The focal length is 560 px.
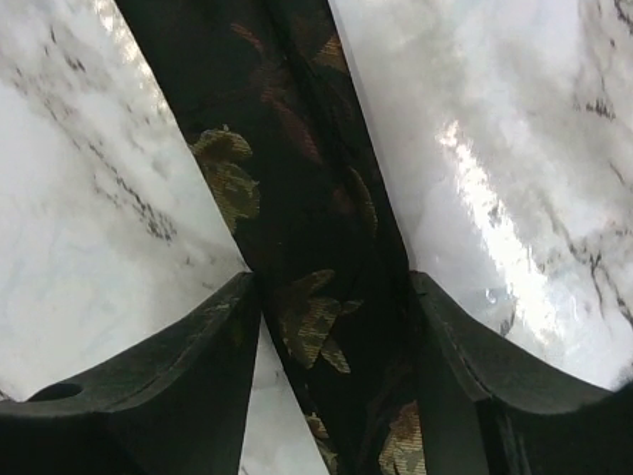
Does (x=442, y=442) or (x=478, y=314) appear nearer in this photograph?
(x=442, y=442)

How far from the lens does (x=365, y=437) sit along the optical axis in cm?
15.4

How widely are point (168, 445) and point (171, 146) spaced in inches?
3.29

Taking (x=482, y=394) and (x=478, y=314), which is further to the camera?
(x=478, y=314)

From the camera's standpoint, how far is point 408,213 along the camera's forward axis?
0.147 m

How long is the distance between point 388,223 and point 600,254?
0.059 meters

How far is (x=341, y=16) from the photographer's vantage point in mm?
132

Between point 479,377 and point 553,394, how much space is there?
0.012m

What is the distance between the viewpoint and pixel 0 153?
14.8 centimetres

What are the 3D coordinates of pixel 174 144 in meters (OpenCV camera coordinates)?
(-0.036, -0.024, 0.144)

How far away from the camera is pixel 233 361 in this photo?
11.8cm

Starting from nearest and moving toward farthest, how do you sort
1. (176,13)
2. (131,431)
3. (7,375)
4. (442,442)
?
(131,431) → (442,442) → (176,13) → (7,375)

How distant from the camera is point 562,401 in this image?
0.064 metres

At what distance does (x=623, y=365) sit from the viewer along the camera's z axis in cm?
15.8

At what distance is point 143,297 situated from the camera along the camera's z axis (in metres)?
0.159

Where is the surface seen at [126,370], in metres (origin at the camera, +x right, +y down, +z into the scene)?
(-0.028, 0.020, 0.087)

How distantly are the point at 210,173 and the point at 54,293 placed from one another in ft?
0.191

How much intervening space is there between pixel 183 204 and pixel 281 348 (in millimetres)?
47

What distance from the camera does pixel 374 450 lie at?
155mm

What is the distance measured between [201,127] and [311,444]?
0.099 metres

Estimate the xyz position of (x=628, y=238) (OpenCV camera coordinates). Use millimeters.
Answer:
(84, 1, 146)

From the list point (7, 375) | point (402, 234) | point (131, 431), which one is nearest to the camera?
point (131, 431)

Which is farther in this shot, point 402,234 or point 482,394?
point 402,234
